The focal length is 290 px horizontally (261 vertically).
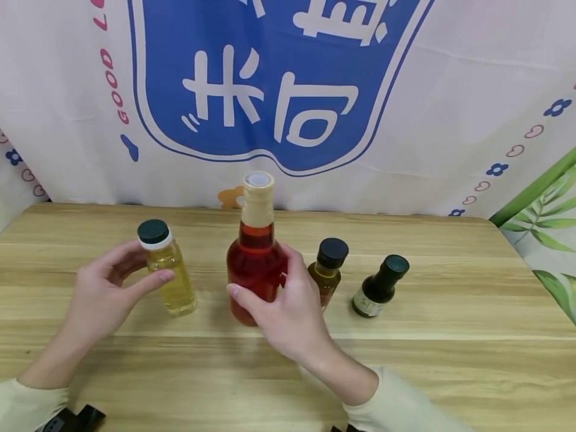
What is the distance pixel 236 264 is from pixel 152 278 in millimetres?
96

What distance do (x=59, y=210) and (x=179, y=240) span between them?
0.271 metres

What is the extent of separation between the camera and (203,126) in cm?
45.4

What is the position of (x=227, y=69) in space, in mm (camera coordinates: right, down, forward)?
(-85, -229, 403)

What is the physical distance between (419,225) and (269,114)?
0.416m

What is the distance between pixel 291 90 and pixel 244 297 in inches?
11.99

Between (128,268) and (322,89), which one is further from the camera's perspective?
(322,89)

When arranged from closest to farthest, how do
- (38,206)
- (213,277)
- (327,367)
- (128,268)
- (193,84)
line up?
1. (327,367)
2. (128,268)
3. (193,84)
4. (213,277)
5. (38,206)

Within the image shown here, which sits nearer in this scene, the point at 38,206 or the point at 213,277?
the point at 213,277

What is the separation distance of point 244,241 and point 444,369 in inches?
14.20

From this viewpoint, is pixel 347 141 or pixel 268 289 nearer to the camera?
pixel 268 289

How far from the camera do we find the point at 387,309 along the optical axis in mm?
482

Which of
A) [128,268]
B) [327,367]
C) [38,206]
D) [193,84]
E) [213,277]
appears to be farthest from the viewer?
[38,206]

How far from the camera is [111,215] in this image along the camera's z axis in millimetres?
580

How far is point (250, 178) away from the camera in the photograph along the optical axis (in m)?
0.252

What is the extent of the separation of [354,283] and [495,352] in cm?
22.5

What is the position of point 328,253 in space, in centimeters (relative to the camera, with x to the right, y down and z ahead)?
(4.5, 4.7, 33.1)

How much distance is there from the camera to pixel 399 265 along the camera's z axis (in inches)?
15.10

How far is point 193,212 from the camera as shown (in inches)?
24.24

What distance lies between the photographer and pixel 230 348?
0.411 metres

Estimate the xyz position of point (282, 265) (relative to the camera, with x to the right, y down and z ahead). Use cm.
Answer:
(-0.7, 6.6, 34.6)

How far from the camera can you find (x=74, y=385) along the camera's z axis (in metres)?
0.352

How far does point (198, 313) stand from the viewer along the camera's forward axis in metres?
0.439
